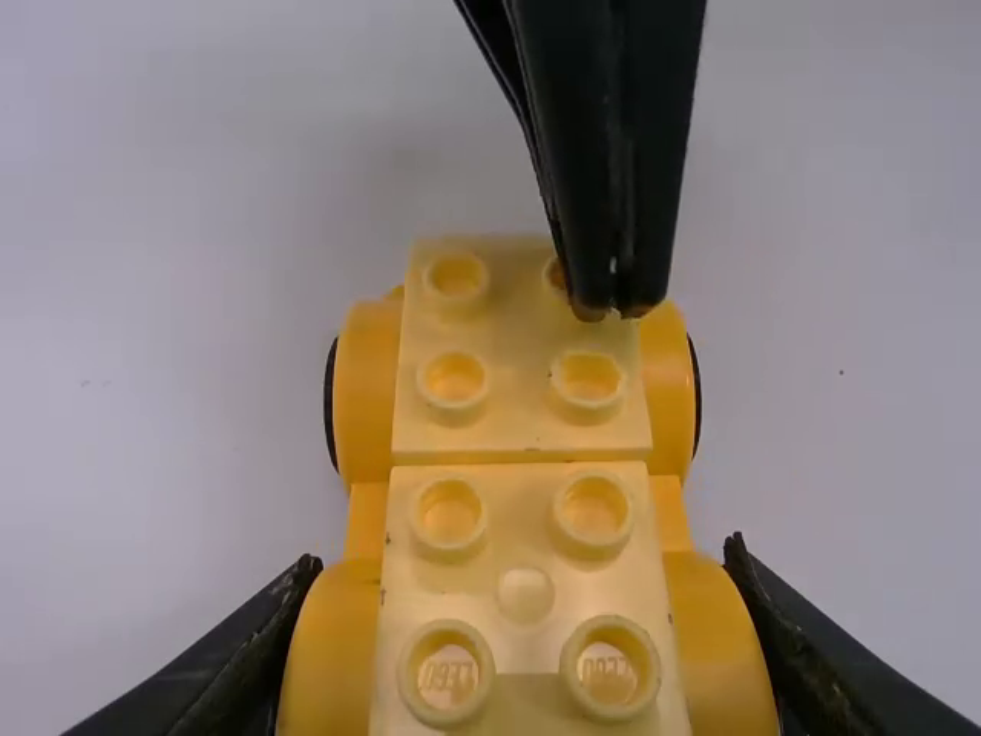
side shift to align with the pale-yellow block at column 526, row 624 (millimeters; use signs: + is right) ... +2
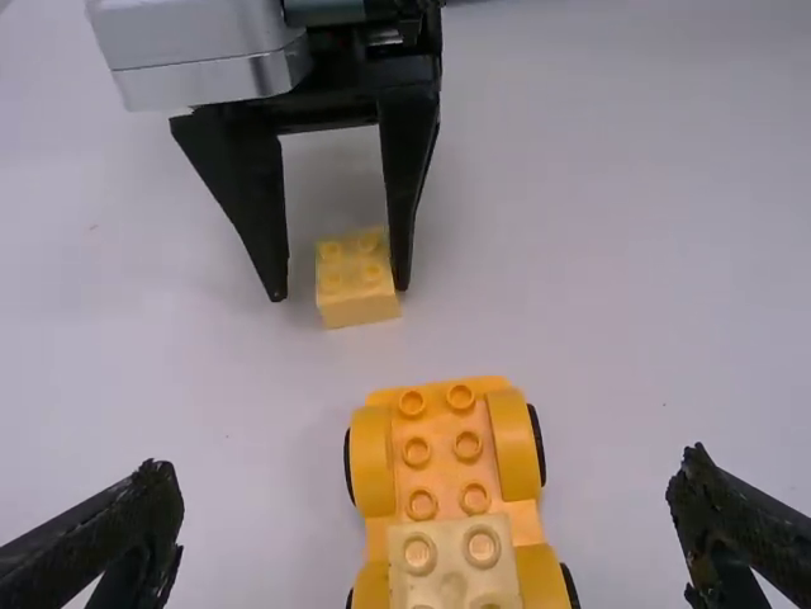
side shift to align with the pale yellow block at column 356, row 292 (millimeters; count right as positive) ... -24
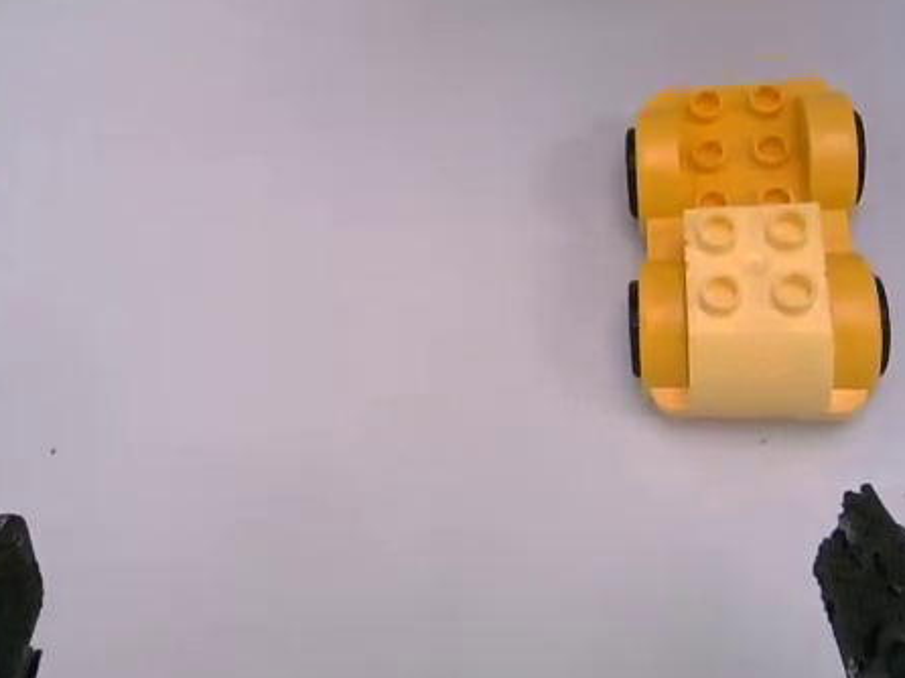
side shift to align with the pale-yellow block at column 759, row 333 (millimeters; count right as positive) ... +80
